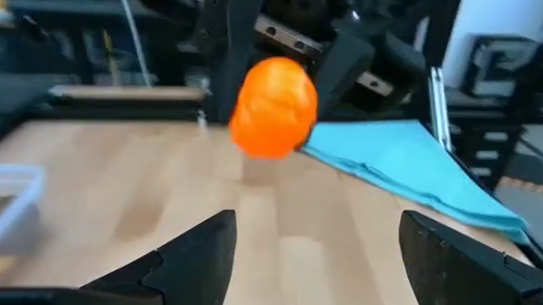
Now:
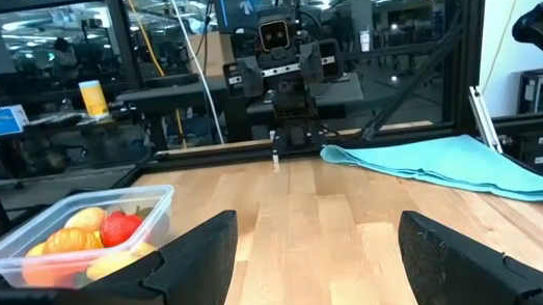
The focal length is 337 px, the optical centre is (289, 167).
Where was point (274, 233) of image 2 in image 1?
hidden
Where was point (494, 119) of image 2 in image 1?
[449, 106]
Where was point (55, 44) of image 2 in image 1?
out of view
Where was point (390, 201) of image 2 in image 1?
[324, 205]
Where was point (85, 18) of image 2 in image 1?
out of view
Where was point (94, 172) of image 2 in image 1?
[1, 79]
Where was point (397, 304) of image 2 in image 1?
out of view
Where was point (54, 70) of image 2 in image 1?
out of view
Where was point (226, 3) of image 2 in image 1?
out of view
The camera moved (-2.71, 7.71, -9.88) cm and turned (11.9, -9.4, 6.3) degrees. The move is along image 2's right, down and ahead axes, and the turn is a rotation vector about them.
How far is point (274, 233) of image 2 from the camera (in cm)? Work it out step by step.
In image 1: hidden, so can't triangulate
Estimated depth ≈ 46.0 cm
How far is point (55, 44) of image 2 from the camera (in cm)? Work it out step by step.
In image 1: out of view, so can't triangulate
Estimated depth ≈ 333.3 cm
